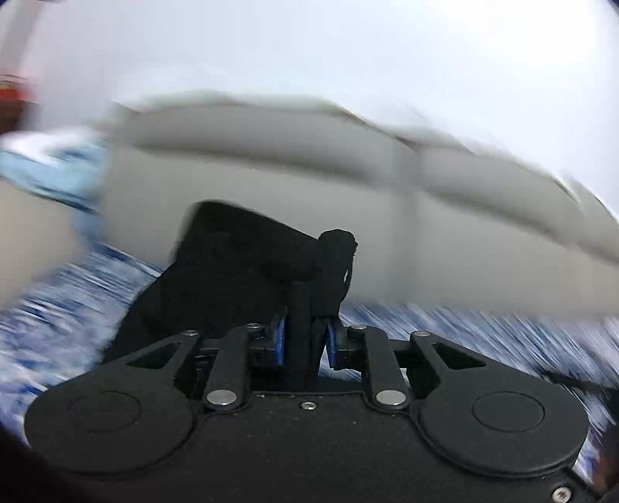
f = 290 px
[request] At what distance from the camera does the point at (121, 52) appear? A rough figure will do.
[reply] Around 64 cm
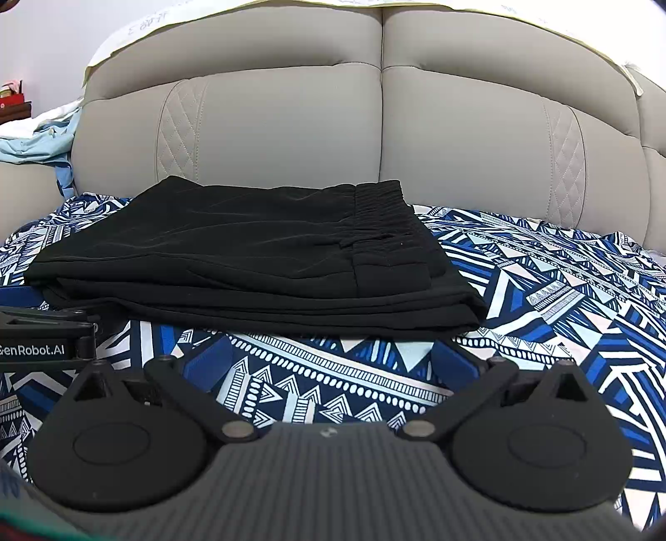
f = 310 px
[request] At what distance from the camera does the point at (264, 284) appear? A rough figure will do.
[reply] Around 16 cm
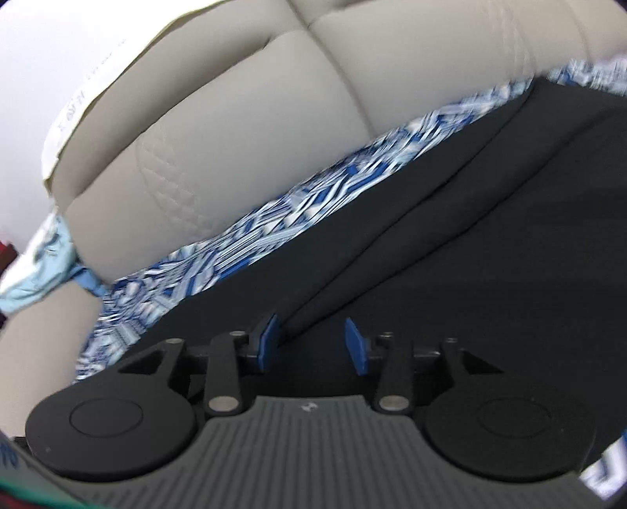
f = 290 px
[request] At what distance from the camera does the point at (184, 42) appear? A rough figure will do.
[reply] Around 37 cm
